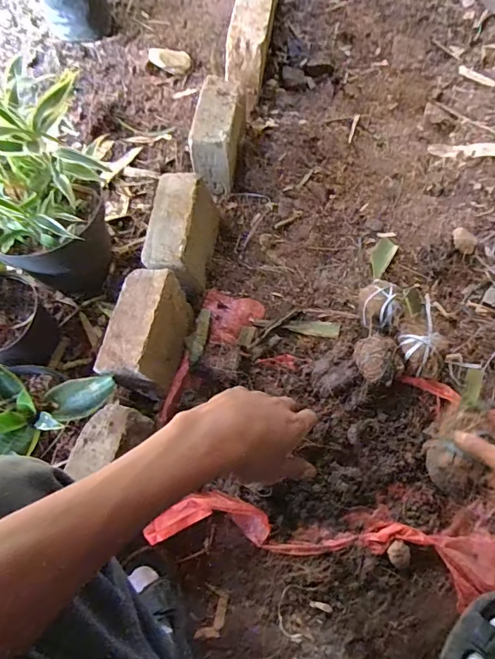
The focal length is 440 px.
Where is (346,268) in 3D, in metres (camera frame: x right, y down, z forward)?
(0.197, -0.119, 0.884)

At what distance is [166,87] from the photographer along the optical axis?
3.662 ft

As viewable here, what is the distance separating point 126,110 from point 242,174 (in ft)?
1.158

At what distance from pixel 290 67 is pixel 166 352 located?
0.790 meters

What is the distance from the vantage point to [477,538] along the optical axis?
0.660 m

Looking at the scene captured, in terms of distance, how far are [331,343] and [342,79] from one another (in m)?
0.691

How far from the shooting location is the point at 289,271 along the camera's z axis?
0.879m

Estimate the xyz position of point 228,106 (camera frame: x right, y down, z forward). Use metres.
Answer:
(-0.036, -0.417, 0.860)

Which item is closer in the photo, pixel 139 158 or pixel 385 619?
pixel 385 619

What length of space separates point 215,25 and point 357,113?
18.16 inches

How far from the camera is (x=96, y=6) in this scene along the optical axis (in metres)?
1.116

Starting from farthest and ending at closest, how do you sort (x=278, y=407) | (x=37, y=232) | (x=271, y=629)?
(x=37, y=232) > (x=271, y=629) > (x=278, y=407)

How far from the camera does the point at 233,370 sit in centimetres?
72.3

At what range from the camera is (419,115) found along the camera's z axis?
105.0 cm

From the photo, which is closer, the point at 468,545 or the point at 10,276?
the point at 468,545

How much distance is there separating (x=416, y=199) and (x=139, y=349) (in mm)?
678

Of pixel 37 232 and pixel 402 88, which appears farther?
pixel 402 88

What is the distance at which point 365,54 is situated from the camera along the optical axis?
112.0 cm

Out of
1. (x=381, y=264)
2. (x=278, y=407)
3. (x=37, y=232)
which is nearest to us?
(x=278, y=407)

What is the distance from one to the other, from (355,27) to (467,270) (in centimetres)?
72.2

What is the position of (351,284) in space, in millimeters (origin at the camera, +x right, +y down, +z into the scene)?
(204, -86, 867)

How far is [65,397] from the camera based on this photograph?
662mm

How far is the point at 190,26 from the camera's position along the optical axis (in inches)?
47.31
